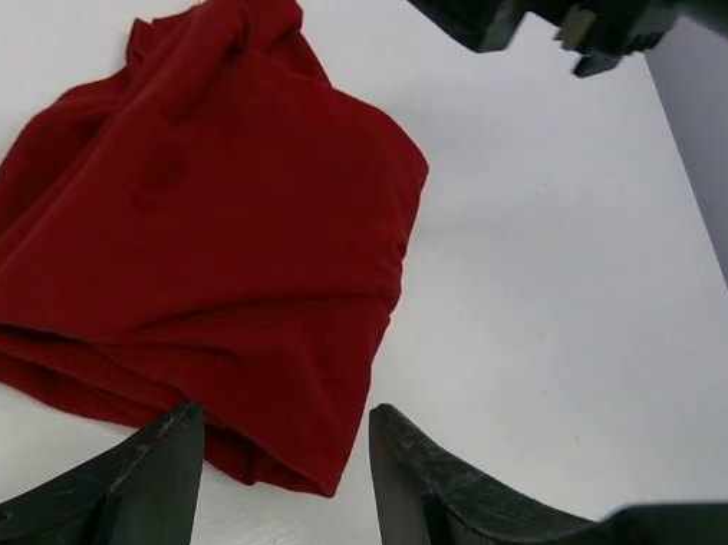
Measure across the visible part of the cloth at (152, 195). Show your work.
Physical size ≈ 19.8 cm
Endpoints: (16, 141), (398, 293)
Size in pixels = √((398 − 16)² + (293 − 141)²) = 411 px
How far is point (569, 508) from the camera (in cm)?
39.6
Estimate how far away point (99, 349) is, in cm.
22.4
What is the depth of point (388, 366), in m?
0.34
